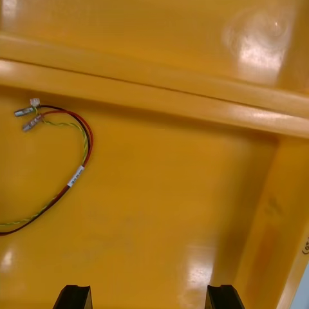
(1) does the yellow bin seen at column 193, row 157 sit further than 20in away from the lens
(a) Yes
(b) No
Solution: b
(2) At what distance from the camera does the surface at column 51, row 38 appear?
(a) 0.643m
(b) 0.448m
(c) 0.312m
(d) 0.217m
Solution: d
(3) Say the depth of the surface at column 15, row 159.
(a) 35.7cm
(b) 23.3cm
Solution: b
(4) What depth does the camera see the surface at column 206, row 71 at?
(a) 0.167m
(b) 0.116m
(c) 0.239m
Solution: c
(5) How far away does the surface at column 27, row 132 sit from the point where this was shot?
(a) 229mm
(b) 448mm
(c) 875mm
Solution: a
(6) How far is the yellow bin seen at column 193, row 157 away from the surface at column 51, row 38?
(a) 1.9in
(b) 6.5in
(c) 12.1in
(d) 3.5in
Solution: b
